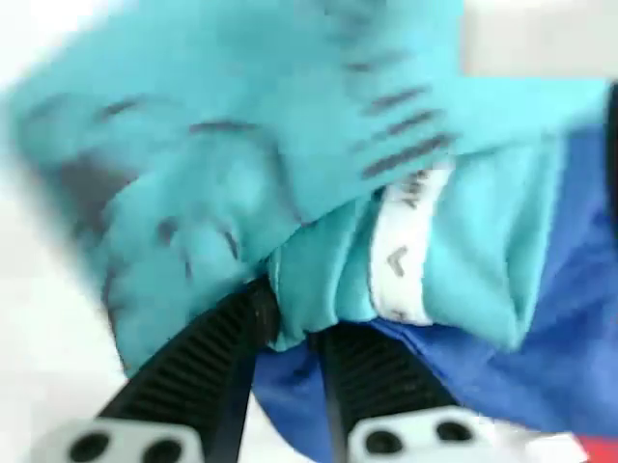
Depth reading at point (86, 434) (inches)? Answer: 2.9
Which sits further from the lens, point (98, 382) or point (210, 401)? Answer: point (98, 382)
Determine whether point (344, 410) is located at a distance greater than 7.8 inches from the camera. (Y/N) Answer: N.
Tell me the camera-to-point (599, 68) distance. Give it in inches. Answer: 6.8
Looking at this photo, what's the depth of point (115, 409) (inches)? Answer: 3.2
